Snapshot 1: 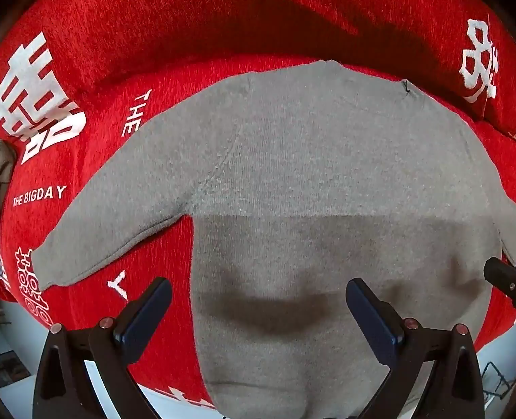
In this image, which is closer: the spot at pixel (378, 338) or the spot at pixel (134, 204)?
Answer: The spot at pixel (378, 338).
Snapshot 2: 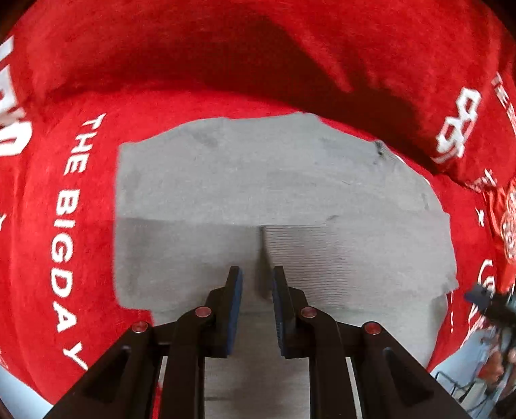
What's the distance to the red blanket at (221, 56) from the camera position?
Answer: 6.8 in.
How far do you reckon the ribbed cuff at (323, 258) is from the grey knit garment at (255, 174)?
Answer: 4.2 in.
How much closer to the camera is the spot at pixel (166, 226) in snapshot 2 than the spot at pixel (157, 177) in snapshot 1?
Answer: 1.5 in.
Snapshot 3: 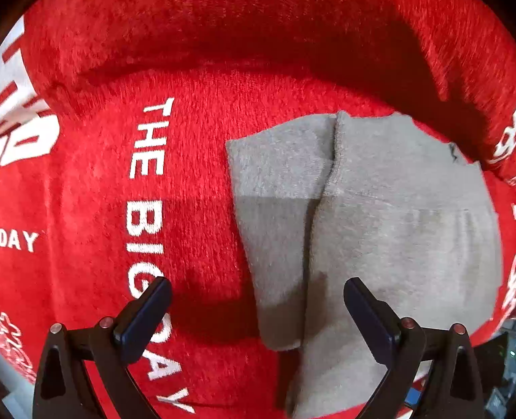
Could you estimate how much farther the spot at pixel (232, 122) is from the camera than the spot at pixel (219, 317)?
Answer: 1.6 in.
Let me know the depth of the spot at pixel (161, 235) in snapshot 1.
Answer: 7.9 in.
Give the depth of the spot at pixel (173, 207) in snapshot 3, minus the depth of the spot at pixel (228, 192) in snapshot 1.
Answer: -1.1 in.
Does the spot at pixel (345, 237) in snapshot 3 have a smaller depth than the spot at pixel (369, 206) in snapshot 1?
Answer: Yep.
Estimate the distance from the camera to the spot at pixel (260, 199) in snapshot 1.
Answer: 7.4 in.
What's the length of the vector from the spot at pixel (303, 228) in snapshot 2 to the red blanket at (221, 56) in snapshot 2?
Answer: 7.8 in.
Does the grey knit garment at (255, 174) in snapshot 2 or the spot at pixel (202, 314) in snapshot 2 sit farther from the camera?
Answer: The grey knit garment at (255, 174) in snapshot 2.
